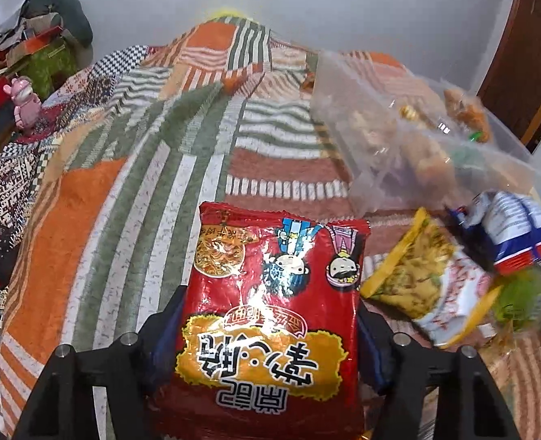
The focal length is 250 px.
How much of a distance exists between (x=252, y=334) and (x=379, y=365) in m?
0.045

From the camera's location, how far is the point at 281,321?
0.274 ft

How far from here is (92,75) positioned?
63.7 centimetres

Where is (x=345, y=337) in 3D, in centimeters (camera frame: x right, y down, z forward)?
(2.8, 4.2, 8.1)

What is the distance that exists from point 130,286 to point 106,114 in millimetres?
354

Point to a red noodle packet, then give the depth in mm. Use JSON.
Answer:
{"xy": [278, 287], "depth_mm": 91}

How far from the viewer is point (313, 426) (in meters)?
0.060

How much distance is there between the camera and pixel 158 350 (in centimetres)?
6.8

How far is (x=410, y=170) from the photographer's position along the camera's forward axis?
0.139m

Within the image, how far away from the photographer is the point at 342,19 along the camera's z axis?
113.7 centimetres

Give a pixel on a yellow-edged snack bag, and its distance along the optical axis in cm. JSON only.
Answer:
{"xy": [424, 283], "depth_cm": 11.5}

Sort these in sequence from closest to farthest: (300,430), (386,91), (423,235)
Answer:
(300,430) → (423,235) → (386,91)

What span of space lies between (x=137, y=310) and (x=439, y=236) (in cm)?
18.6

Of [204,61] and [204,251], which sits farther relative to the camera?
[204,61]

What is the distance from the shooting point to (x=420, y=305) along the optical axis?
4.42 inches

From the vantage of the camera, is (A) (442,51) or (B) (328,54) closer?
(B) (328,54)

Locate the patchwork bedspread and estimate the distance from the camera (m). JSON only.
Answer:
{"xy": [169, 189], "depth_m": 0.173}

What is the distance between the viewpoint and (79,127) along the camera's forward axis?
251 mm

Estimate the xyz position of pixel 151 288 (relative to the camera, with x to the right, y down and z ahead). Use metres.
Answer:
(-0.070, 0.040, 0.130)

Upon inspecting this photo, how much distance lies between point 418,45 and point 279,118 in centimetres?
187.6
